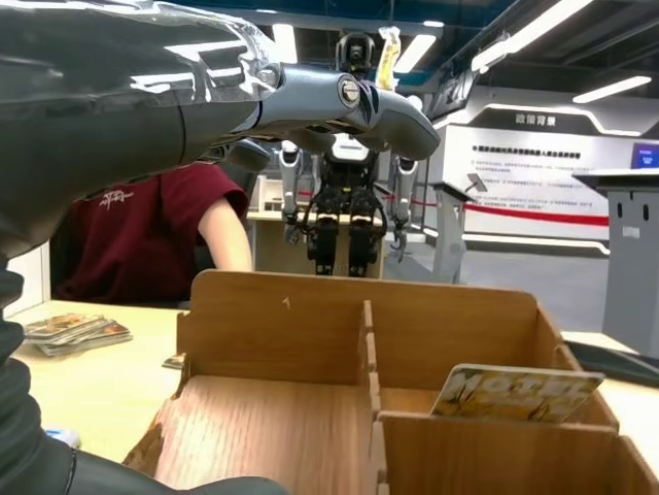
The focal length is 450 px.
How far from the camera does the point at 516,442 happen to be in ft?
0.58

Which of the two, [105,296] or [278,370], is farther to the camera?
[105,296]

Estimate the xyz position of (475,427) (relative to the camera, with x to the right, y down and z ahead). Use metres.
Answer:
(0.058, 0.071, 0.175)

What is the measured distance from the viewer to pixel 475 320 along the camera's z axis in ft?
0.80

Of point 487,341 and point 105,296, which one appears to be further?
point 105,296

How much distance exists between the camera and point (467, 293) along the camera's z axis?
0.24 metres

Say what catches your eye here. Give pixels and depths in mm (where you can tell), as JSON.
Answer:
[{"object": "card", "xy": [518, 392]}, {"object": "wooden box", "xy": [293, 341], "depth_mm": 243}]

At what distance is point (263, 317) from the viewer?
24.0cm

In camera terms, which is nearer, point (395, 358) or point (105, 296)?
point (395, 358)

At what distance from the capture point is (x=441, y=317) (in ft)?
0.80

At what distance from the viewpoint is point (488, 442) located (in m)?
0.18

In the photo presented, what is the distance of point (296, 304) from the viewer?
240 mm

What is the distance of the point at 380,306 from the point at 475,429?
0.08 meters

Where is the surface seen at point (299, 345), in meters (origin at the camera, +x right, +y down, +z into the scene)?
(-0.017, 0.054, 0.244)

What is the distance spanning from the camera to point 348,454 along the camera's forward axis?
20.8cm

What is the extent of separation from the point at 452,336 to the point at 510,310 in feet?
0.11

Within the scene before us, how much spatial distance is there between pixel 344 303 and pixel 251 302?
0.05 m

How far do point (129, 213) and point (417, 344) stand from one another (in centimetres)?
71.1
